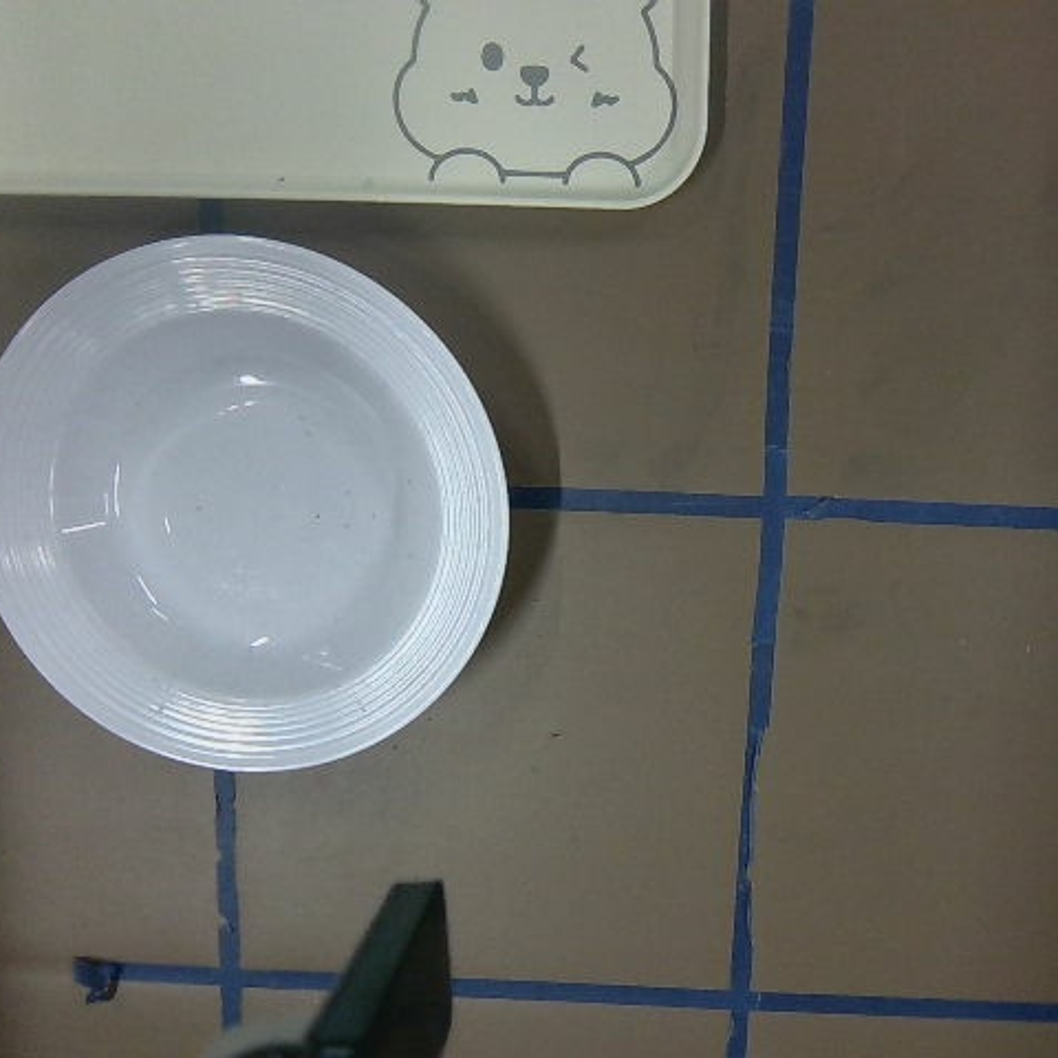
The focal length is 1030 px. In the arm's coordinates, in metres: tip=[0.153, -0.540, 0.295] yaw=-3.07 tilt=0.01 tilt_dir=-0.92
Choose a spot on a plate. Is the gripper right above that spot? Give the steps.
Plate: pixel (239, 479)
Spot straight below the gripper: (710, 591)
Gap right in the image: about -0.204 m
Gap up in the image: about 0.056 m
Image right, in the arm's axes = (cos(yaw), sin(yaw)) = (cos(-3.07), sin(-3.07)) = (-0.997, -0.072)
Image up, in the arm's axes = (-sin(yaw), cos(yaw)) = (0.072, -0.997)
Move = gap right * image right + gap up * image up = -0.204 * (-0.997, -0.072) + 0.056 * (0.072, -0.997) = (0.207, -0.041) m
New position = tip + move = (0.153, -0.540) + (0.207, -0.041) = (0.360, -0.581) m
Distance to move = sqrt(0.207^2 + (-0.041)^2) = 0.211 m
Lined up (within 0.02 m)? 0.211 >= 0.02, so no
